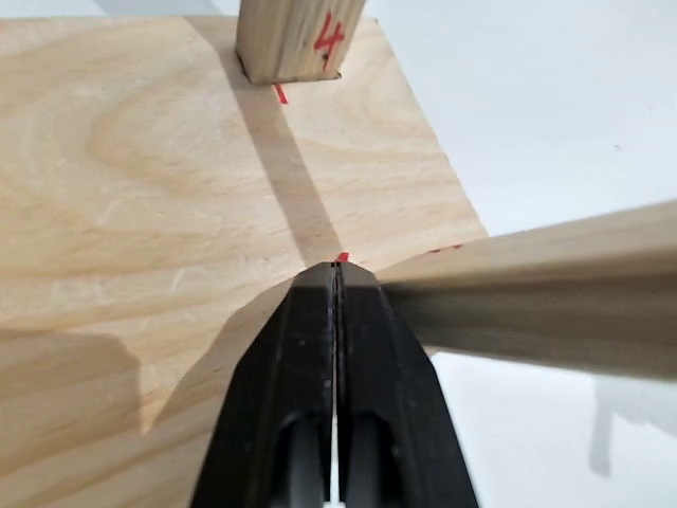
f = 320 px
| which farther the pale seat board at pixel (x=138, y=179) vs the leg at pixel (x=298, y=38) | leg |
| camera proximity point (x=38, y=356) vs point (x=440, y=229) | point (x=38, y=356) |
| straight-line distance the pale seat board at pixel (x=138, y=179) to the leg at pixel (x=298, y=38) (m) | 0.081 |
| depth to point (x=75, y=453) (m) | 0.076 |
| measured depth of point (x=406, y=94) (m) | 0.166 |
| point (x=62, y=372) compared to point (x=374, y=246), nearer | point (x=62, y=372) |
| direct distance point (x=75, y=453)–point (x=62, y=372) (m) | 0.020 |
